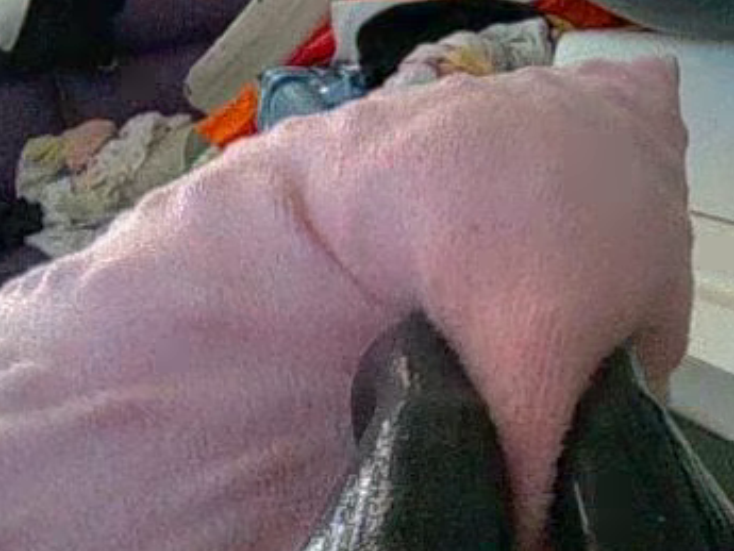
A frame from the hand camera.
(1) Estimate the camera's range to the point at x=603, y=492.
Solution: 6.2 cm
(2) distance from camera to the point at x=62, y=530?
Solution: 9.8 cm
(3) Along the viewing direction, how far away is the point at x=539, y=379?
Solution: 7.1 cm
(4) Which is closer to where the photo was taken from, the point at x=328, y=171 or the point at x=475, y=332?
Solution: the point at x=475, y=332
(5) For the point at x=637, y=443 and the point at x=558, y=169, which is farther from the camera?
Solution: the point at x=558, y=169
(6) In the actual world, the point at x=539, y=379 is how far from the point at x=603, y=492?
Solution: 1.2 cm
